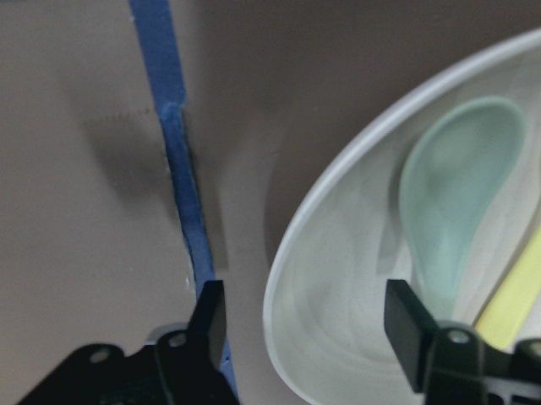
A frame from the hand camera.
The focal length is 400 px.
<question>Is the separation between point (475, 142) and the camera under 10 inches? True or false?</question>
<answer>True.</answer>
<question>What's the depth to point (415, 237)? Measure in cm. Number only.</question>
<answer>16.0</answer>
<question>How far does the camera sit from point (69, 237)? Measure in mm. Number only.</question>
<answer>141</answer>
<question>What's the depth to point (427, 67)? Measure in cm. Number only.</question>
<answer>12.3</answer>
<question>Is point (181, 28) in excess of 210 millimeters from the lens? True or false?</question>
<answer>False.</answer>
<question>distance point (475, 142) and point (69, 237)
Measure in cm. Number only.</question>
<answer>14.8</answer>
